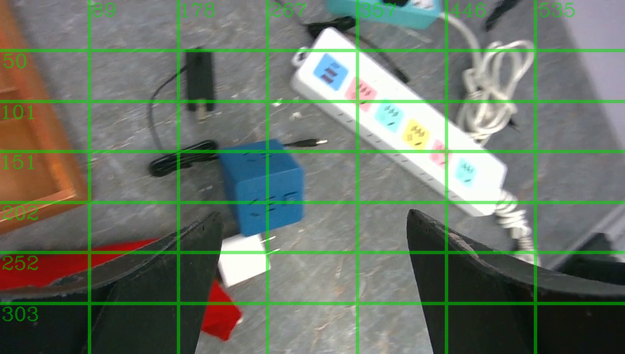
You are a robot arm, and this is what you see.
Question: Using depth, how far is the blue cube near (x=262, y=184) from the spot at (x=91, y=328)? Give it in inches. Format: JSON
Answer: {"value_in": 7.6}

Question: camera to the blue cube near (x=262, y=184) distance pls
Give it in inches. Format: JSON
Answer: {"value_in": 10.1}

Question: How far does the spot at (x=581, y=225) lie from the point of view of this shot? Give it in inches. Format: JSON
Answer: {"value_in": 20.2}

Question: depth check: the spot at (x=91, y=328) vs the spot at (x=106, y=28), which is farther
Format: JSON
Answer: {"value": "spot at (x=106, y=28)"}

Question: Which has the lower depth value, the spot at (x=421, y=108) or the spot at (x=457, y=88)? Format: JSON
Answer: {"value": "spot at (x=421, y=108)"}

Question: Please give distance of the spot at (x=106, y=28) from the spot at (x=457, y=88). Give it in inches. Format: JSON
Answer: {"value_in": 17.1}

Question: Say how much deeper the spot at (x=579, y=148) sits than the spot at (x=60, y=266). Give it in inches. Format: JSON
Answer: {"value_in": 12.4}

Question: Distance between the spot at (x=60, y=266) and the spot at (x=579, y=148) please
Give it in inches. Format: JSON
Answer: {"value_in": 28.4}

